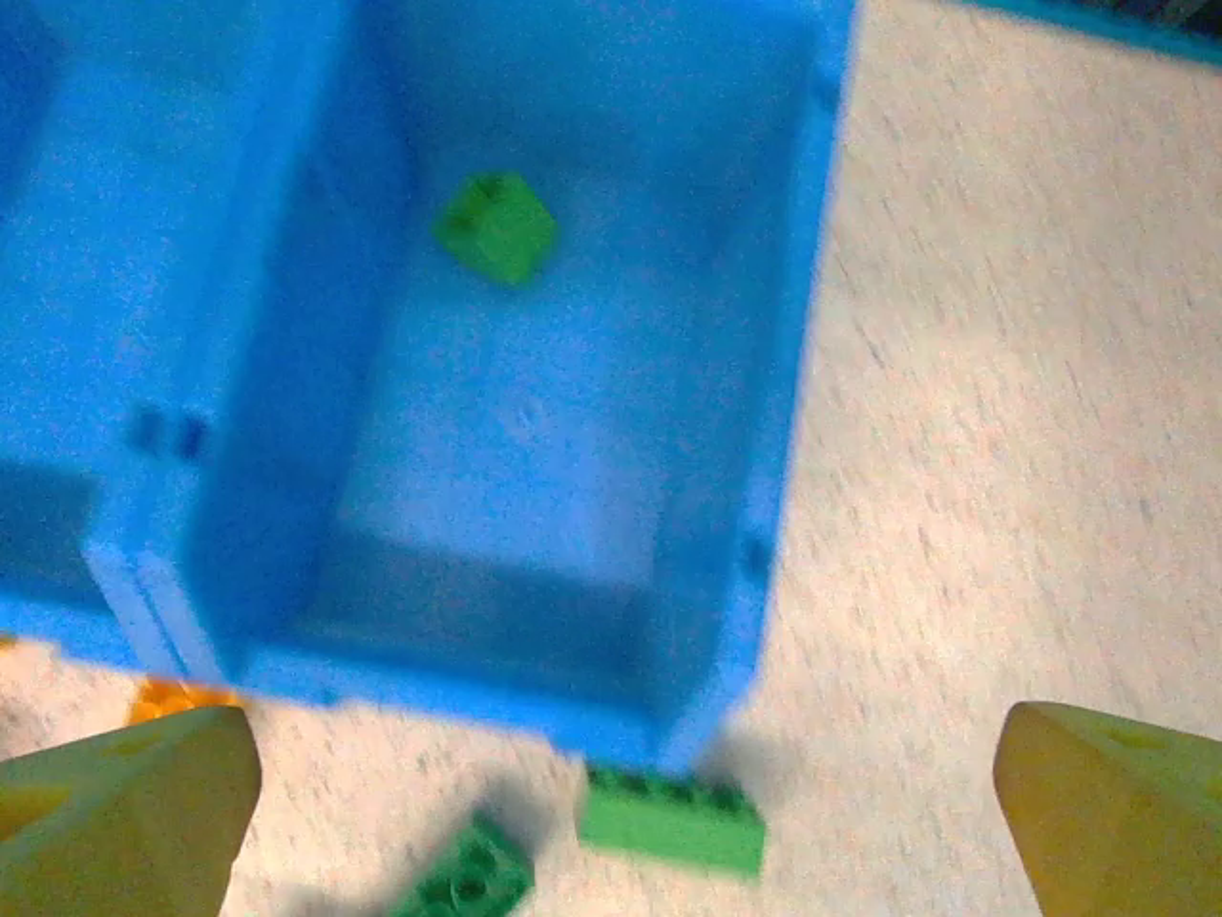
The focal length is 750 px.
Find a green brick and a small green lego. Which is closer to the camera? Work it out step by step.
Green brick: at (690, 822), depth ≈ 25.3 cm
Small green lego: at (493, 228), depth ≈ 28.7 cm
Comparison: 25.3 < 28.7
Closer to the camera: green brick
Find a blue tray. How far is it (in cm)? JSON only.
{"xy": [443, 491], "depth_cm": 29.0}
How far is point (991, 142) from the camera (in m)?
0.346
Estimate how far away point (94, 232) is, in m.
0.291
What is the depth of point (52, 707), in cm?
26.7
